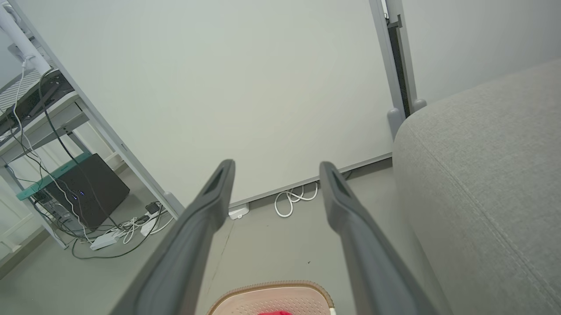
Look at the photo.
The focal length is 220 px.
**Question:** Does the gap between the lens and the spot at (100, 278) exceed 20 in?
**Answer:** yes

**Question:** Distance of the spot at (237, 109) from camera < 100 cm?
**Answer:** yes

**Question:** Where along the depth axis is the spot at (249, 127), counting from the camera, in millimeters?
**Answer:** about 761 mm

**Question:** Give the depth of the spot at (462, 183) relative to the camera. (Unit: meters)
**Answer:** about 0.263 m

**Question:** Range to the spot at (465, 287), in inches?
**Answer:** about 9.5 in

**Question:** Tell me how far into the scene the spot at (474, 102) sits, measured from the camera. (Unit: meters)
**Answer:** about 0.352 m

